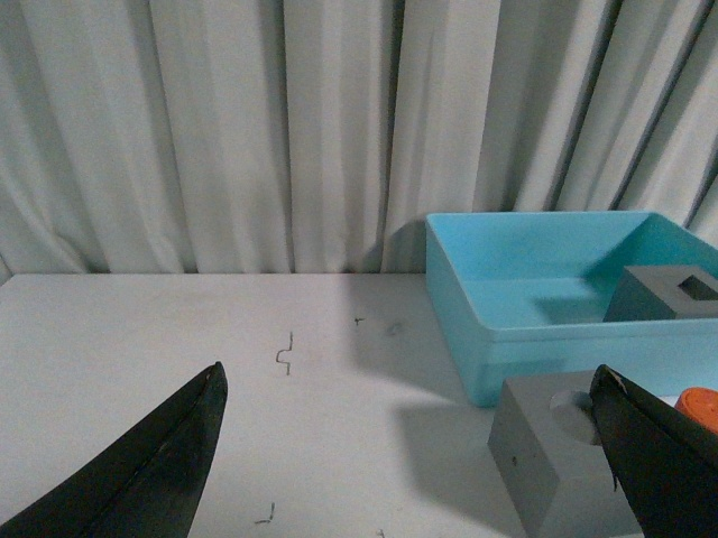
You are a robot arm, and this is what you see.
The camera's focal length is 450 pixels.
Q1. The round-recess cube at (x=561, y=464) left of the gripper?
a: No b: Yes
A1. a

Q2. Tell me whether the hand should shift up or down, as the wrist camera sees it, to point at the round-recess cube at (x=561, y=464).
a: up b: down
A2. b

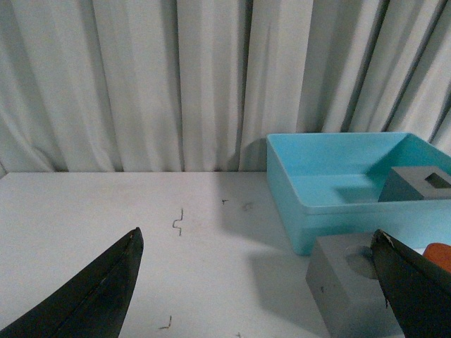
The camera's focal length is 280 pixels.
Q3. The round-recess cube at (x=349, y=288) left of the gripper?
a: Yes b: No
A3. b

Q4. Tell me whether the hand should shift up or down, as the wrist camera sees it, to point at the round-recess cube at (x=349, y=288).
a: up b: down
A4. b

